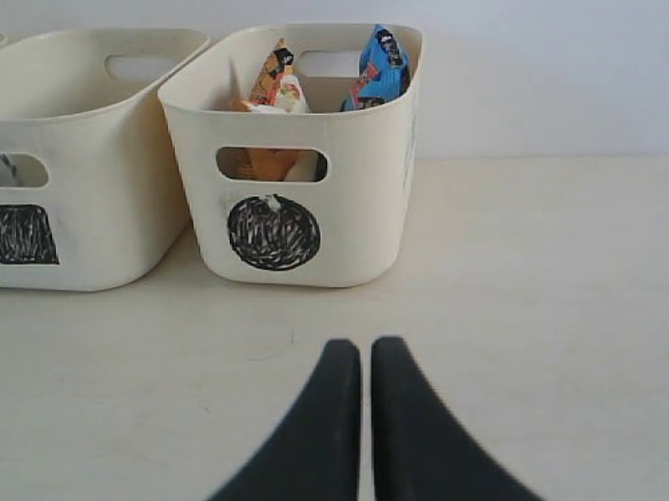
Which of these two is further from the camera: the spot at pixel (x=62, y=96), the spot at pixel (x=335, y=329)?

The spot at pixel (x=62, y=96)

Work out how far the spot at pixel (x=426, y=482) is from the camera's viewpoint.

0.074 m

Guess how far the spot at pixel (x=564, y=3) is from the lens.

0.593 m

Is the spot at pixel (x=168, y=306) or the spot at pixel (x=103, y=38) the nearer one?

The spot at pixel (x=168, y=306)

